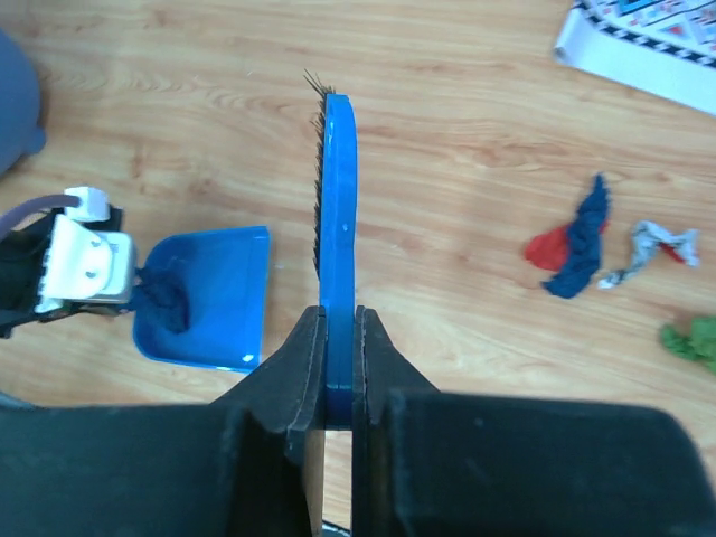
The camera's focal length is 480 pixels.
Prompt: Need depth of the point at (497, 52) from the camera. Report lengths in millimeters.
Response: 469mm

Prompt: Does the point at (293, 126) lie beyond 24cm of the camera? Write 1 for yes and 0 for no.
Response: 1

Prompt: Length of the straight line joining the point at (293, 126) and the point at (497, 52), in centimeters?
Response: 21.4cm

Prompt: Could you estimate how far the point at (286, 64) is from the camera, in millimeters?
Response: 510mm

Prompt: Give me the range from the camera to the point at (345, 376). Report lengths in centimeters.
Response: 11.7cm

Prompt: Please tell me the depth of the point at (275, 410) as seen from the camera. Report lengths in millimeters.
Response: 73mm

